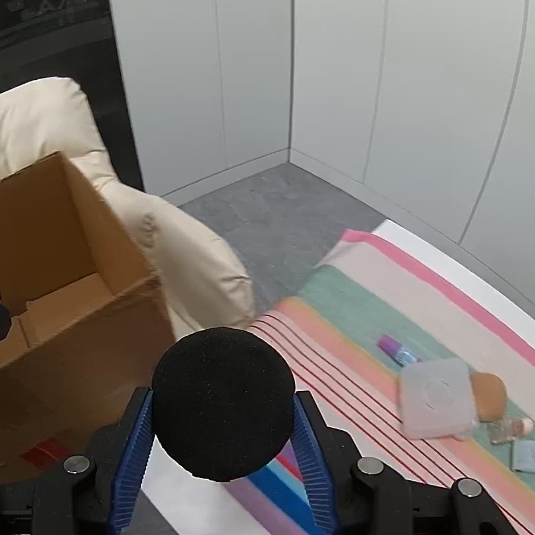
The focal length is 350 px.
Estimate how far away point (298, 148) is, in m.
1.48
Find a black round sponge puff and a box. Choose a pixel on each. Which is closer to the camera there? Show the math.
Black round sponge puff: pixel (224, 387), depth ~ 11.6 cm
Box: pixel (89, 335), depth ~ 23.2 cm
Depths: 11.6 < 23.2
Closer: black round sponge puff
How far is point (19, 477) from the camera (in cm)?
29.4
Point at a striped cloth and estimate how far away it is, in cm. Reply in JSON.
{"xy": [367, 291], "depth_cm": 43.7}
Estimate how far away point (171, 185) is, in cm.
129.4
